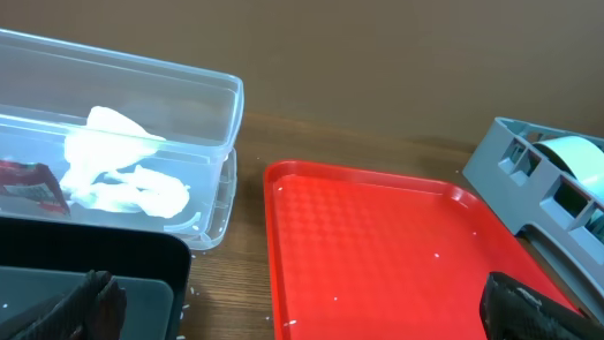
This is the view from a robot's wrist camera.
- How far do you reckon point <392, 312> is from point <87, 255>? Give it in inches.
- 9.8 inches
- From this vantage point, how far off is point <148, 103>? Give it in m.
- 0.434 metres
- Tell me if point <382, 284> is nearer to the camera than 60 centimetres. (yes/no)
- Yes
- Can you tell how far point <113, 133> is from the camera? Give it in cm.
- 26.2 centimetres
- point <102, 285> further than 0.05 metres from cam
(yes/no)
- Yes
